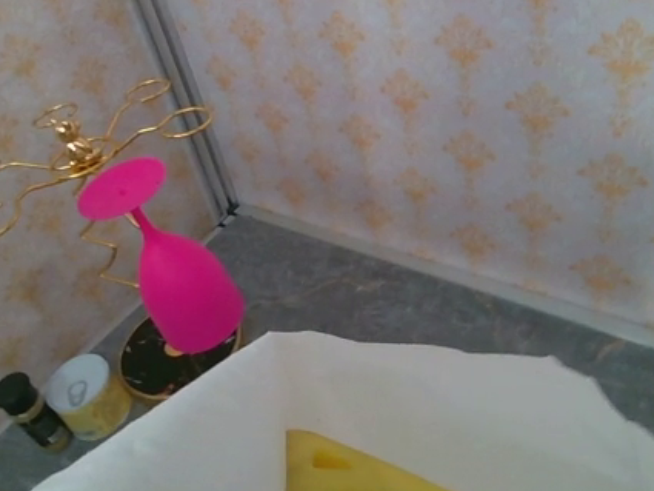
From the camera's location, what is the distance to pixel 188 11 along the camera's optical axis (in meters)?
0.77

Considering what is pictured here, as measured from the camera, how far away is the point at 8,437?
691mm

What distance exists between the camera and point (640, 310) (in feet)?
2.15

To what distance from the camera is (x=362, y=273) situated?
0.78m

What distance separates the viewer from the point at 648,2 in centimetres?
46.8

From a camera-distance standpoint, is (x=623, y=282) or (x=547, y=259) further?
(x=547, y=259)

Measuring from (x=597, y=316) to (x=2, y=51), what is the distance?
72.5 cm

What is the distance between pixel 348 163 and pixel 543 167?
0.25 meters

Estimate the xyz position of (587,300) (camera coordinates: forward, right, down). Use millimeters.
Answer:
(688, 287, 61)

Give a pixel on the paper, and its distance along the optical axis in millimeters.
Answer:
[248, 488], 72 millimeters

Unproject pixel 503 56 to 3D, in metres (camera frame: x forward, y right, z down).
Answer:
(0.562, 0.162, -0.174)

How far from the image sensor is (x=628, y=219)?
23.48 inches

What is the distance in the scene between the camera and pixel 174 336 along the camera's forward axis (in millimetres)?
536

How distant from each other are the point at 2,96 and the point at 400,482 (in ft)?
2.41

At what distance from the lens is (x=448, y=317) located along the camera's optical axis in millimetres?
698

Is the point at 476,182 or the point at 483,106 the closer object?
the point at 483,106

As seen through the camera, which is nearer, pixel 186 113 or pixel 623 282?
pixel 623 282

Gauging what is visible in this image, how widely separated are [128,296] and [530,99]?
0.62m
